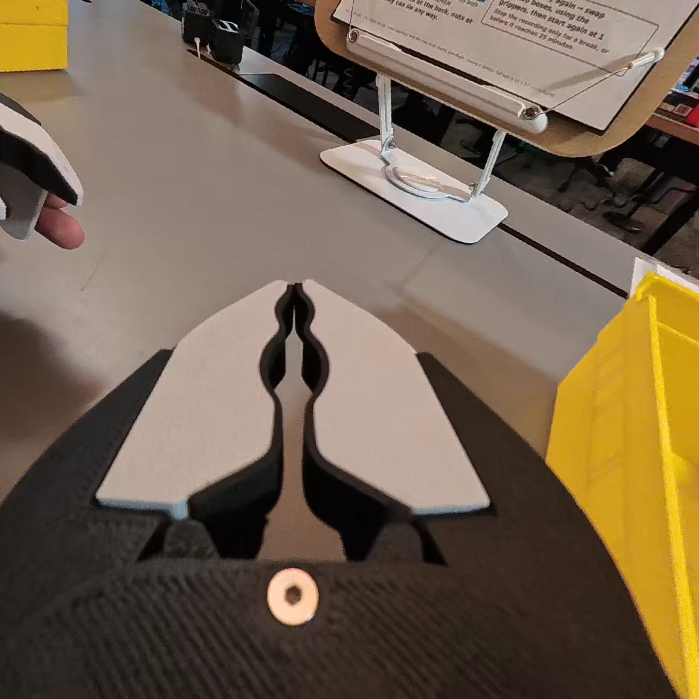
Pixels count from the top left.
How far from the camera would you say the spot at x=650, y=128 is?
around 1.481 metres

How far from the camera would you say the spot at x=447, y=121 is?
around 2.013 metres

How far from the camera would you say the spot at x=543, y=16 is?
around 0.351 metres

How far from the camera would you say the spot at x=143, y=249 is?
around 0.295 metres

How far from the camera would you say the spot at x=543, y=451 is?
around 0.303 metres

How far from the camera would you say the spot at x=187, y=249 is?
around 0.313 metres

